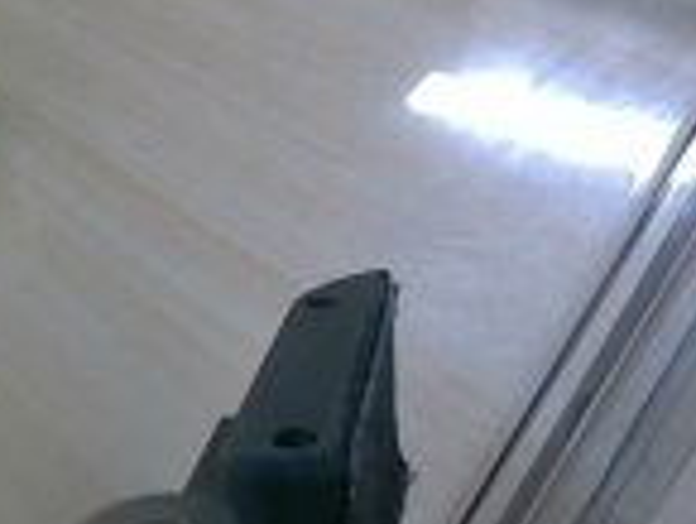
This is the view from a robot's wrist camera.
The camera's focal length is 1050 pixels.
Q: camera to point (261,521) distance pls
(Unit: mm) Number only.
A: 72
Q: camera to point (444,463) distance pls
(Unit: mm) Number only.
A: 124
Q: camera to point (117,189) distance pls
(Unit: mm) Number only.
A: 174
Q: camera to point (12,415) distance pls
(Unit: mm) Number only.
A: 167
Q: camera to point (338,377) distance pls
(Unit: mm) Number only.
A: 81
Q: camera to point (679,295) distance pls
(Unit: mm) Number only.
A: 116
